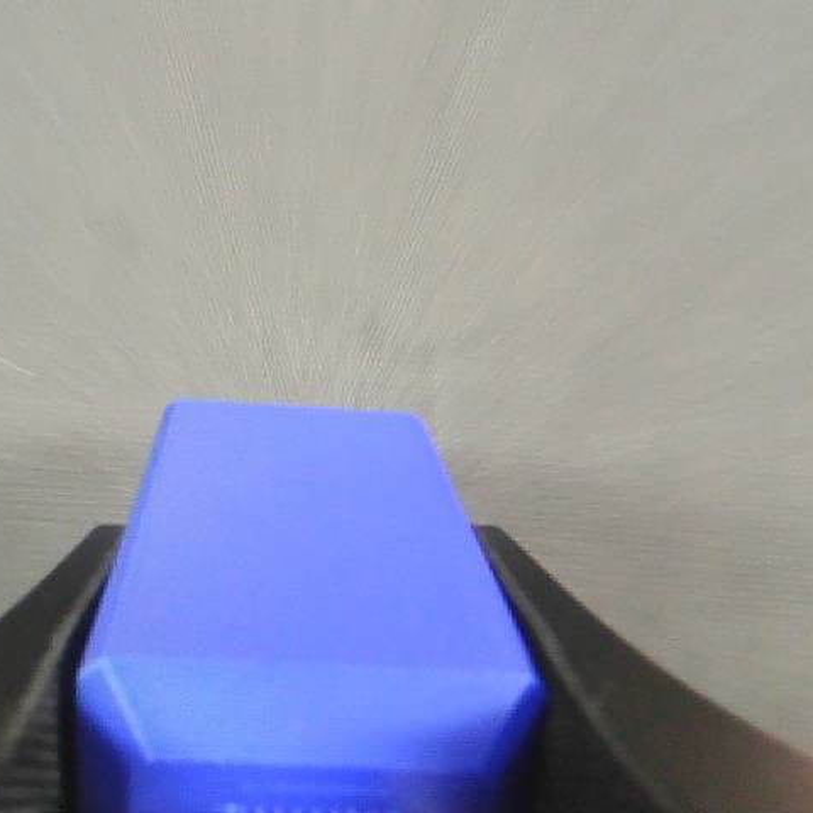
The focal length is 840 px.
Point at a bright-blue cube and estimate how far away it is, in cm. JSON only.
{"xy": [307, 647], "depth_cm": 8.2}
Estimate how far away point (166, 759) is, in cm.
8.2
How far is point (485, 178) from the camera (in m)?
0.289
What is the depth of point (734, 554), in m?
0.287
